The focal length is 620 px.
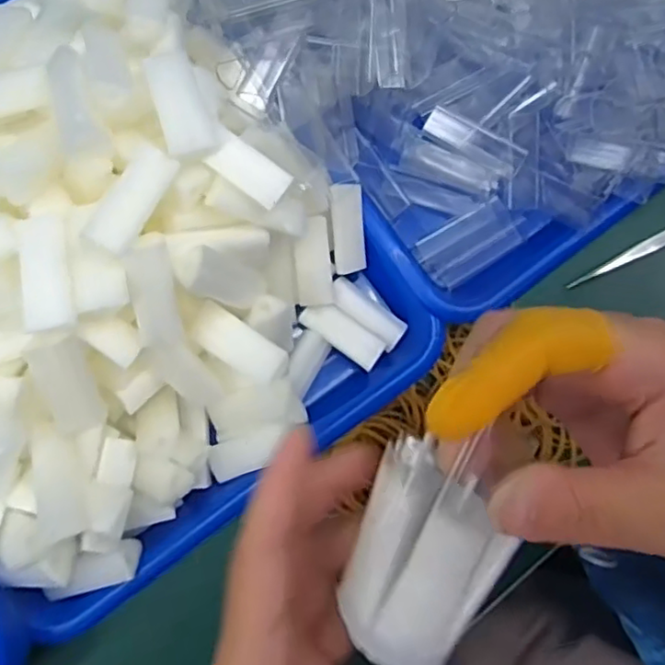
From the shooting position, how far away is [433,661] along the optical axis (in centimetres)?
22.4

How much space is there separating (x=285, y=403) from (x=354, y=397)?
52 millimetres

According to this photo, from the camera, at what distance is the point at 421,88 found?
0.344 m

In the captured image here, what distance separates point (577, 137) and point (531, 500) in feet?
0.753

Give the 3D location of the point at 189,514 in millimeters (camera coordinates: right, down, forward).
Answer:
(-72, 84, 328)

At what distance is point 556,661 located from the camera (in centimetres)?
33.9

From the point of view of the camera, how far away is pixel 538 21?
32.1 cm

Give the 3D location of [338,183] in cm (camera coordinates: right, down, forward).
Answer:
(0.2, -8.0, 31.3)

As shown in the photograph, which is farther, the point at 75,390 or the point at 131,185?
the point at 75,390

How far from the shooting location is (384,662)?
0.730 ft

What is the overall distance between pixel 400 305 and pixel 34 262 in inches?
7.39

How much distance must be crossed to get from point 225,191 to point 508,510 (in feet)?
0.541

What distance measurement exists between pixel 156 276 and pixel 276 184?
0.062m

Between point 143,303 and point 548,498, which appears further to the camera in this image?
point 143,303

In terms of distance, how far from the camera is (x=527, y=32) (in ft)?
1.062

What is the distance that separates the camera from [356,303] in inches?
13.13

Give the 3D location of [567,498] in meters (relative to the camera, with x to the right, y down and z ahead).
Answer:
(0.065, 0.043, 0.191)

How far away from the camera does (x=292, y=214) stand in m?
0.279

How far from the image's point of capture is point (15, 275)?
23.3 centimetres

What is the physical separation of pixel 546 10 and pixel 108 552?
347 millimetres

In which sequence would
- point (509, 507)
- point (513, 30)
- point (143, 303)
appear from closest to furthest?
point (509, 507) < point (143, 303) < point (513, 30)

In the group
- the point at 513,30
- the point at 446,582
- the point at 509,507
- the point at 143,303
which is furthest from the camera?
the point at 513,30

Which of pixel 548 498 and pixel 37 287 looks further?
pixel 37 287
